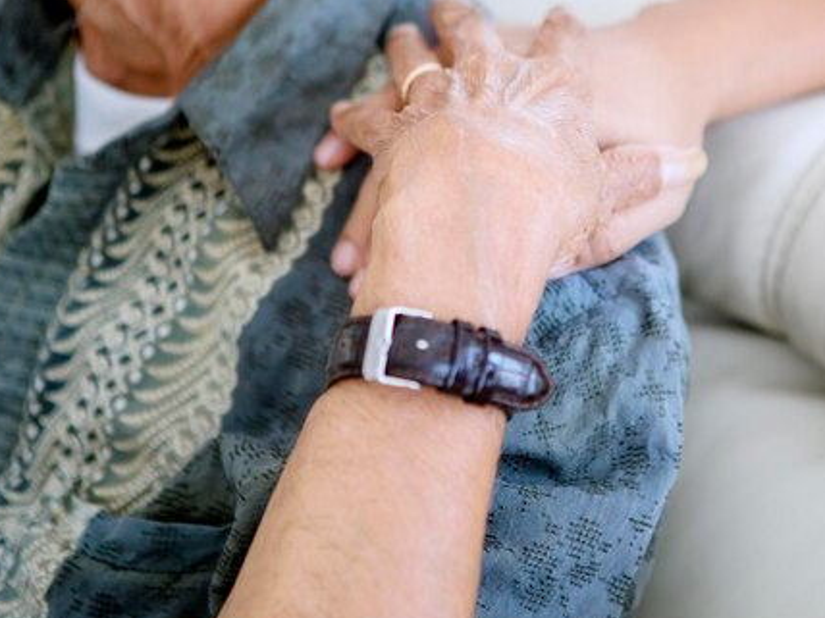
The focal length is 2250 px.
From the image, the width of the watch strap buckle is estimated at 2 centimetres.
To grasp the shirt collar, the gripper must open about 8 centimetres.
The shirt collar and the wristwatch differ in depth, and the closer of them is the wristwatch.
